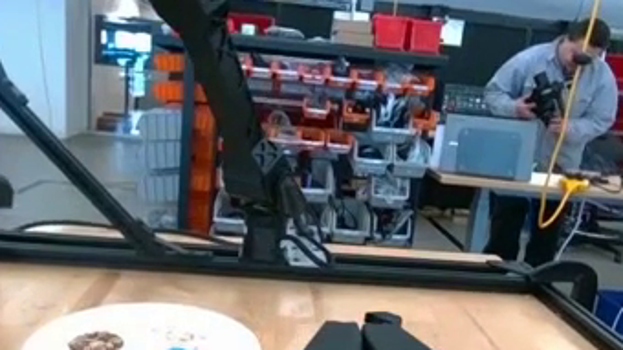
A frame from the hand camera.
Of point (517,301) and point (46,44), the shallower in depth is point (517,301).
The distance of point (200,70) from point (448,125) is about 1685 millimeters.
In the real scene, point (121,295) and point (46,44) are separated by 4387 millimeters, point to point.
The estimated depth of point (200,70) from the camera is 645 millimeters.
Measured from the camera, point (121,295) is 644 millimeters away.
